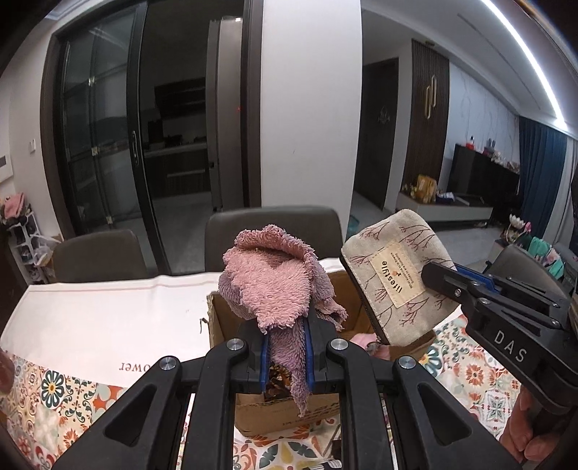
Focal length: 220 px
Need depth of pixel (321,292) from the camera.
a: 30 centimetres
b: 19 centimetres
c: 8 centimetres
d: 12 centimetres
d
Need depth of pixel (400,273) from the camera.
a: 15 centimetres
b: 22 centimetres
a
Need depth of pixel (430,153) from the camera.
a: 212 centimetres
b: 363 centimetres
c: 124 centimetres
a
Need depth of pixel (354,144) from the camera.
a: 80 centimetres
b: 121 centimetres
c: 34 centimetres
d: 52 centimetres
b
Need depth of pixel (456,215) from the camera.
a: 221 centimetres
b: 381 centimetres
a
